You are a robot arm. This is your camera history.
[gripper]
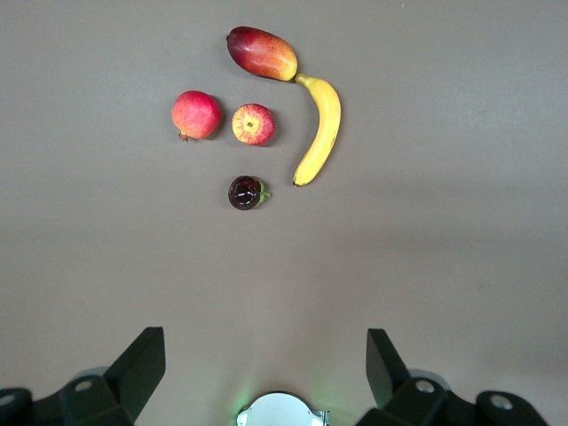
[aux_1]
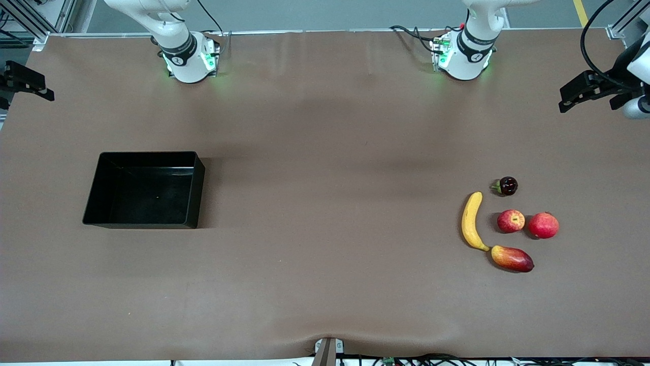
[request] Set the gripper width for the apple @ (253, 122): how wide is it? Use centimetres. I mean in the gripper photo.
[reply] Somewhere near 7.0 cm.
